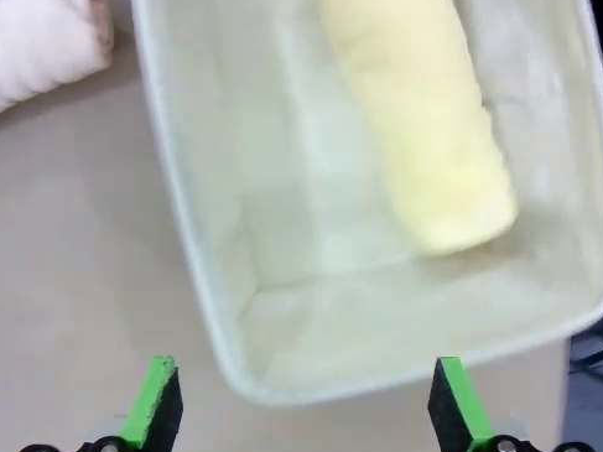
The scene depth at pixel <537, 170> is 26 centimeters.
Checking pixel <156, 424> against pixel <290, 173>, the farther from the camera turns out to be pixel <290, 173>.
The estimated distance from pixel <436, 214> to pixel <537, 170> is 8 centimeters.
Pixel <249, 240> appears at a camera distance of 31 centimeters.
Of pixel <336, 125> and pixel <436, 214>, the one sitting further away is pixel <336, 125>.
